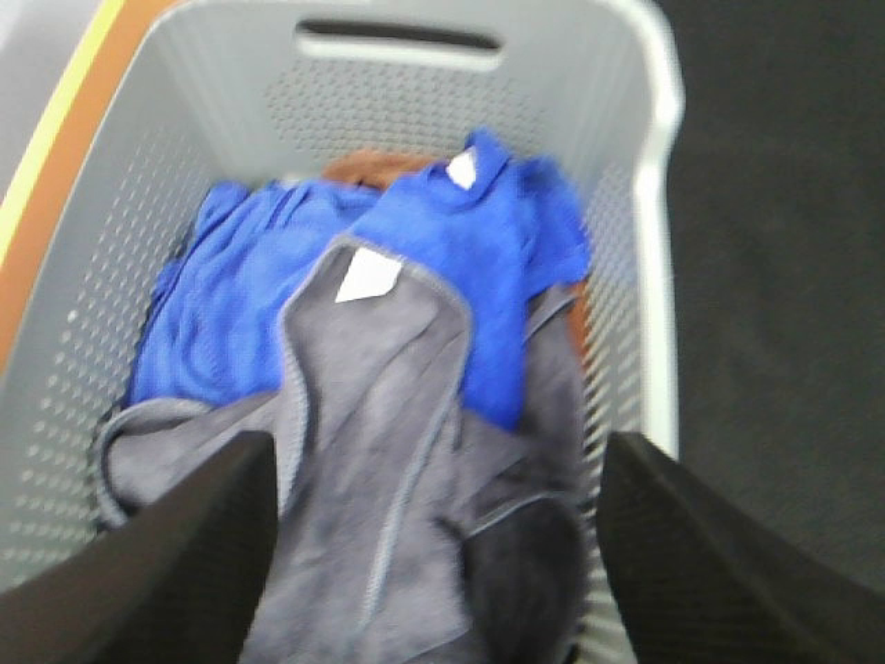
### The bright blue cloth at (457, 242) - right of the hand or not? (yes/no)
yes

### Which of the grey perforated basket at (622, 166) and the slate grey-blue towel at (393, 486) has the smaller distance to the fingertips?
closer: the slate grey-blue towel

### The orange-brown cloth at (375, 166) — left of the gripper or not? (yes/no)
yes

